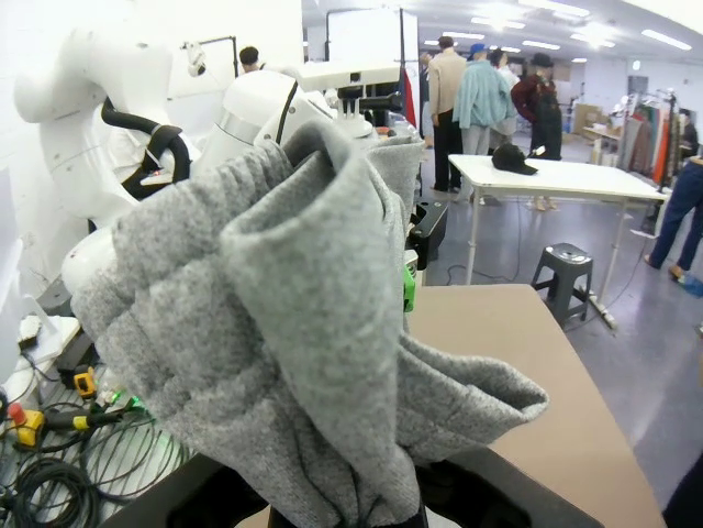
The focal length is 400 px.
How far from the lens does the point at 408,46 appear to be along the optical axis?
4161 mm

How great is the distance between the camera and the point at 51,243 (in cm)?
245.4

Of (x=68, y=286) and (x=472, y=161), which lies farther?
(x=472, y=161)

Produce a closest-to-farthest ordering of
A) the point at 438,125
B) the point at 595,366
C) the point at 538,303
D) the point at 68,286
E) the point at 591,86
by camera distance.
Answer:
the point at 68,286, the point at 538,303, the point at 595,366, the point at 438,125, the point at 591,86

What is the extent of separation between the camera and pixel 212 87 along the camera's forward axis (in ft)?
7.056

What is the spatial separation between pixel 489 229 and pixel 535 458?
321.0cm

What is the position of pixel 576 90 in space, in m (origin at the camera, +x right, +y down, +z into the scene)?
(3.394, -2.781, 4.897)

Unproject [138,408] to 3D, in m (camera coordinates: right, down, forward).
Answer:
(-0.423, 0.266, 0.680)

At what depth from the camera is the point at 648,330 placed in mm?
2014

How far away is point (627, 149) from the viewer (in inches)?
153.53

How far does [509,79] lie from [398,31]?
1.433m

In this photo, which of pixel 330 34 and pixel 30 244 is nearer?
pixel 30 244

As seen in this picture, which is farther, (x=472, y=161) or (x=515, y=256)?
(x=515, y=256)

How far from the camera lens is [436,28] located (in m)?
4.751

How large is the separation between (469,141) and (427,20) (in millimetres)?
2441

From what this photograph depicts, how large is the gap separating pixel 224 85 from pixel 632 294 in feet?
10.212

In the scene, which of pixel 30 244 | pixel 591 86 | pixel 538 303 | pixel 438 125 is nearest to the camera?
pixel 538 303

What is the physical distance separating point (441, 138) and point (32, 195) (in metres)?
3.898

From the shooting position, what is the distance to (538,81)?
3.118m

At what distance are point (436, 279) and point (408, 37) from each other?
10.556 ft

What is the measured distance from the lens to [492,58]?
3.478 metres

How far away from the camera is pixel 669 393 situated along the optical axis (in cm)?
153.4

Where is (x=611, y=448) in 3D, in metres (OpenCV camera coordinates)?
(0.377, 0.252, 0.451)
